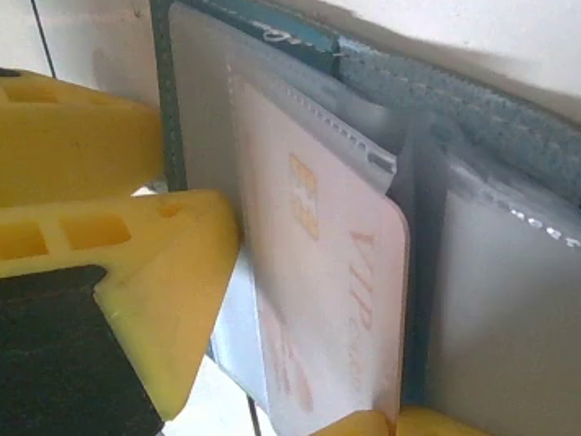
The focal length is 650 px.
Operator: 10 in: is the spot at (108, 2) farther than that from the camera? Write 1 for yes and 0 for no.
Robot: 0
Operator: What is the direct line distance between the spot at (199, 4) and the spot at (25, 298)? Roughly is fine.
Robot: Approximately 6 cm.
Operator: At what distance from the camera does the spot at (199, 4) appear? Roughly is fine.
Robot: Roughly 12 cm.
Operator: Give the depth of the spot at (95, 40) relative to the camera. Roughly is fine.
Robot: It's 18 cm away.
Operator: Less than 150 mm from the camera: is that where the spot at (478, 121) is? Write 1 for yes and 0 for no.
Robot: 1
